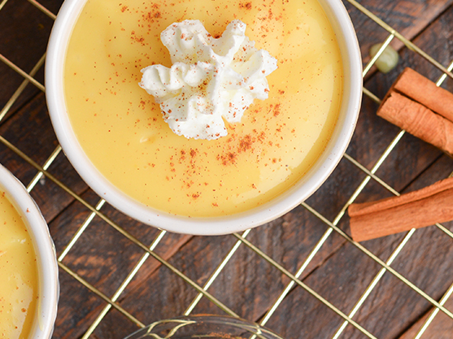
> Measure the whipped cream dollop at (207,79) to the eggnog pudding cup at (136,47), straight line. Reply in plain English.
It comes to 2.4 cm.
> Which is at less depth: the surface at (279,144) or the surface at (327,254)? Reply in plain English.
The surface at (279,144), I think.
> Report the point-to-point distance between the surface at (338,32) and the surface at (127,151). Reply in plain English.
About 7.3 cm.
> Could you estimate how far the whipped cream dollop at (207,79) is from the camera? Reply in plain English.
That's 24.8 cm.
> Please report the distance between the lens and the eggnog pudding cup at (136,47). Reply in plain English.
It's about 25.5 cm away.
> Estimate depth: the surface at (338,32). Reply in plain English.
The camera is 25.9 cm from the surface at (338,32).
